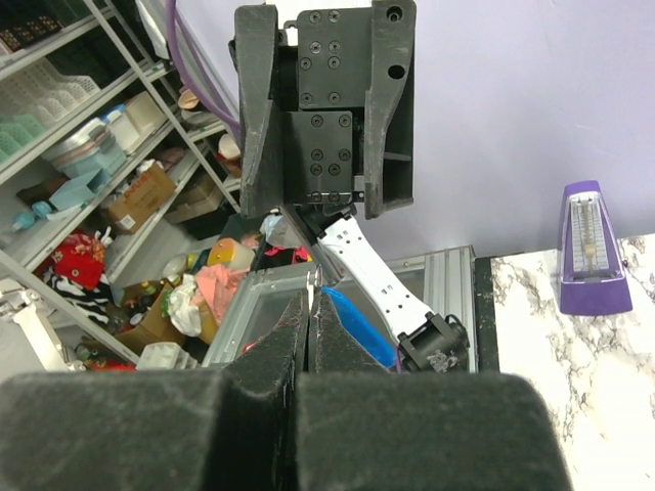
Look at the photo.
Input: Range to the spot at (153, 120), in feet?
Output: 7.9 feet.
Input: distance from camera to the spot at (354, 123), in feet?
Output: 0.7 feet.
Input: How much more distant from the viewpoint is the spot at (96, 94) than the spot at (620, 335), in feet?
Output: 5.2 feet.
